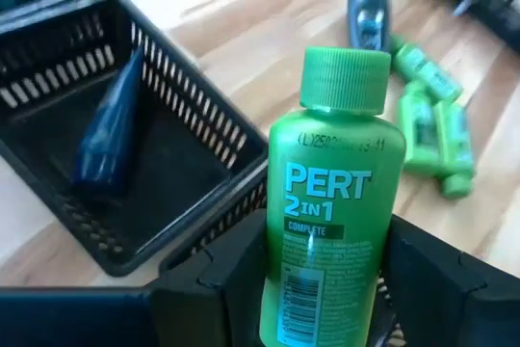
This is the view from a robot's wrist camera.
Query: Considering only the small green bottle at pixel (457, 170) and the green Pert bottle at pixel (337, 147), is the small green bottle at pixel (457, 170) in the foreground or the background?
A: the background
B: the foreground
Result: A
Query: With sorted(objs, key=lambda o: -o.x), would the black tray at pixel (57, 51) appear after or before a detection at the image's centre column?
A: after
B: before
Result: A
Query: To get the black tray at pixel (57, 51) out of the picture by the shortest sideways route, do I slide it left or right?
A: right
B: left
Result: B
Query: From the wrist camera's view, if the gripper slides right, is it moving away from or toward the small green bottle at pixel (457, 170)?
A: away from
B: toward
Result: B
Query: Which direction word would guide someone correctly about where the small green bottle at pixel (457, 170) is relative to the green Pert bottle at pixel (337, 147), left or right?
A: left
B: right
Result: B
Query: Would the camera flash's light be stronger by the time it reached the green Pert bottle at pixel (337, 147) than at the small green bottle at pixel (457, 170)?
A: no
B: yes
Result: B
